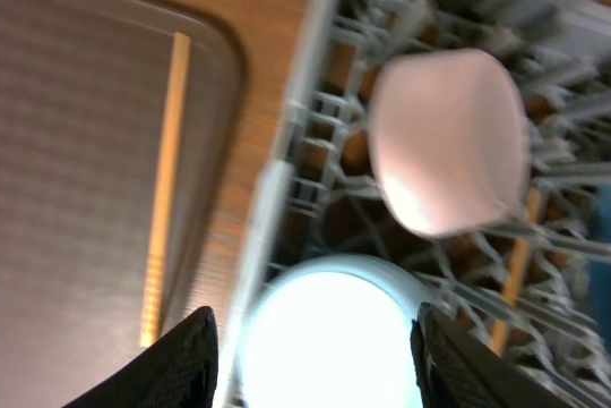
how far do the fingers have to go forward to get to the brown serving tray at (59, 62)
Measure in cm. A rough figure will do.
22 centimetres
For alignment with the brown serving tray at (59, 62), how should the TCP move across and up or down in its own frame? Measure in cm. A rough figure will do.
left 19 centimetres / up 5 centimetres
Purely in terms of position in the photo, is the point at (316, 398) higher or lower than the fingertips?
lower
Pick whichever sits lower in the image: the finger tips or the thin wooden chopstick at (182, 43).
the finger tips
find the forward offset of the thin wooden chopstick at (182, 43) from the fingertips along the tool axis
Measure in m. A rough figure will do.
0.23 metres
